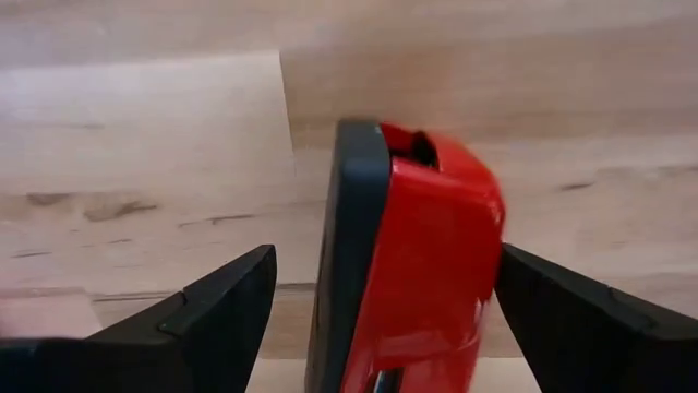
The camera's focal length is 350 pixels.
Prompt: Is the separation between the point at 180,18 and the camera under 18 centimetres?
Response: Yep.

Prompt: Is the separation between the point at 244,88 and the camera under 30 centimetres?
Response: Yep.

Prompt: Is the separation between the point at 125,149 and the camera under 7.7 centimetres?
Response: Nope.

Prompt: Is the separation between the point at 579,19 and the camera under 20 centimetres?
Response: Yep.

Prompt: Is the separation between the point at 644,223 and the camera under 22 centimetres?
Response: Yep.

